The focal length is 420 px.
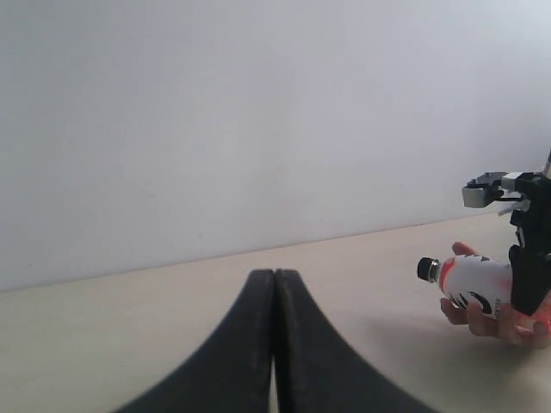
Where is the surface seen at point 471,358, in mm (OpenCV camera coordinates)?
(230, 199, 499)

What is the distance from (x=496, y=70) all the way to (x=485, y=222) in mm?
339

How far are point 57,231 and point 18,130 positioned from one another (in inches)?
5.98

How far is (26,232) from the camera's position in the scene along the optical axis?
1.981 ft

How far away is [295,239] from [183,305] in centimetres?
28.4

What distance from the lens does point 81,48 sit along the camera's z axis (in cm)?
56.4

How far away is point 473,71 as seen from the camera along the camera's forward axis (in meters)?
0.875

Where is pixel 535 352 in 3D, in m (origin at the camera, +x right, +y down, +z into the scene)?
(0.314, 0.198, 0.514)

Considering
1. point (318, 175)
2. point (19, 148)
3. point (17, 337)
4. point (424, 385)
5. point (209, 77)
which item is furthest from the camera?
point (318, 175)

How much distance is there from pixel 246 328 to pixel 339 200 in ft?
2.481

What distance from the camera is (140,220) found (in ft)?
2.197

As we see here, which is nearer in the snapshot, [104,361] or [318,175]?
[104,361]

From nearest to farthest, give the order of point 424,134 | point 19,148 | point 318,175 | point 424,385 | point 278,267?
point 424,385
point 19,148
point 278,267
point 318,175
point 424,134

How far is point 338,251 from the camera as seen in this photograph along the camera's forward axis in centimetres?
79.1

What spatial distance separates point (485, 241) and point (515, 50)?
0.410 meters

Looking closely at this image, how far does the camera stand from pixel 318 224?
0.824 metres

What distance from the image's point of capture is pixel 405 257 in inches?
30.49

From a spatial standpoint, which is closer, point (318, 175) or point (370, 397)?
point (370, 397)

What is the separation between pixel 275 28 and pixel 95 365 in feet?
1.724

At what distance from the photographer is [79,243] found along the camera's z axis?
640 mm

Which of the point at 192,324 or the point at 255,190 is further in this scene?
the point at 255,190

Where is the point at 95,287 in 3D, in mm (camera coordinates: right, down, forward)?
(-263, 149, 633)

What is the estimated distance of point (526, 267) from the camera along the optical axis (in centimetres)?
37.8
